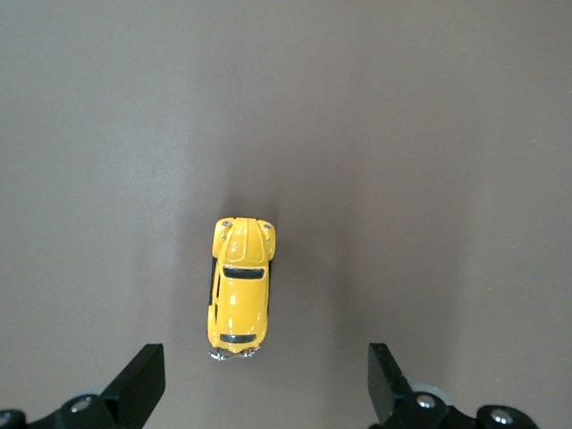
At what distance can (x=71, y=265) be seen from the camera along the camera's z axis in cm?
25.2

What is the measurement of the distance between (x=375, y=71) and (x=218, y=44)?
12.9cm

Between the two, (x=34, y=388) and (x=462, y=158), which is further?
(x=462, y=158)

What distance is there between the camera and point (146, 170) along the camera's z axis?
25.7cm

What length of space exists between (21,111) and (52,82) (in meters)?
0.029

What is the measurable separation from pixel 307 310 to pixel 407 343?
0.332ft

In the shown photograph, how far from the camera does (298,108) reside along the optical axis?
0.907ft

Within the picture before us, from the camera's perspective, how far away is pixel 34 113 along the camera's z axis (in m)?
0.239

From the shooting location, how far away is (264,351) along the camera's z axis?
28.7cm

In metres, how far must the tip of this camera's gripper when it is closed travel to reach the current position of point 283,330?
0.129

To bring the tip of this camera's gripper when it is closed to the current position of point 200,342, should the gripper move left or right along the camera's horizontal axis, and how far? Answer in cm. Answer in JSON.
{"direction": "left", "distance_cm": 6.0}

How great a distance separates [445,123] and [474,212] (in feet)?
0.279

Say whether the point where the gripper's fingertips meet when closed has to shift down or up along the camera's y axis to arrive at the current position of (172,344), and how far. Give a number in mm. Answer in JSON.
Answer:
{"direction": "down", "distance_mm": 37}

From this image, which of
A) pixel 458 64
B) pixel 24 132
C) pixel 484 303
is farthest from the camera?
pixel 484 303

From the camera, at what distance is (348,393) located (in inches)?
12.02

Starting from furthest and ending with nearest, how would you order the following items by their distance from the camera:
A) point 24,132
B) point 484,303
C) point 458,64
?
point 484,303 > point 458,64 > point 24,132

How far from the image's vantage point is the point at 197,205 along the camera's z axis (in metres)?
0.267

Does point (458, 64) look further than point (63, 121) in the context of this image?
Yes

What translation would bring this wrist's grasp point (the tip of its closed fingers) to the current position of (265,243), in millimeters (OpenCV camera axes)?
(-7, -43, 96)

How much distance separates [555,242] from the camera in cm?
33.7

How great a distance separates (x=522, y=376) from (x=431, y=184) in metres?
0.219

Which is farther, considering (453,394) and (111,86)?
(453,394)

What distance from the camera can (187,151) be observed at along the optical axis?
10.33 inches

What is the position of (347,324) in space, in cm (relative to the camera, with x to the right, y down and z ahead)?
(5.1, 9.2, 30.0)

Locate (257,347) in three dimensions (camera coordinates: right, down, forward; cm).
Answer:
(-2.4, 10.2, 27.4)

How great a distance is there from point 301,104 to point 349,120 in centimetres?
4.2

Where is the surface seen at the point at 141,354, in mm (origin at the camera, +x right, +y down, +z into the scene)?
(-59, 55, 139)
